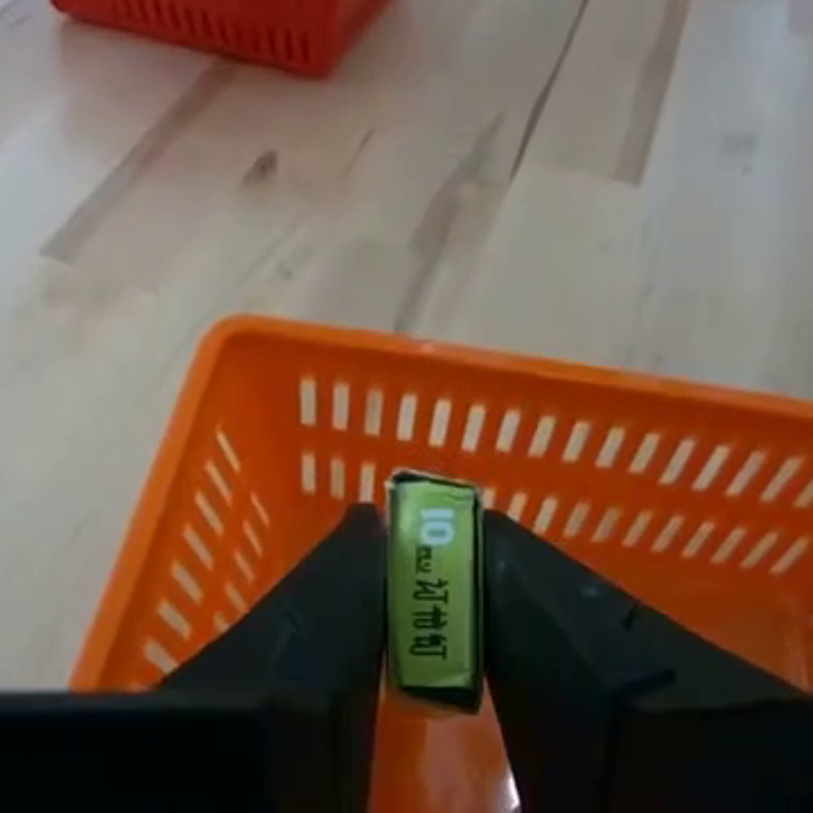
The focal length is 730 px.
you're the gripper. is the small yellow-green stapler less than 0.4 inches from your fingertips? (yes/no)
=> No.
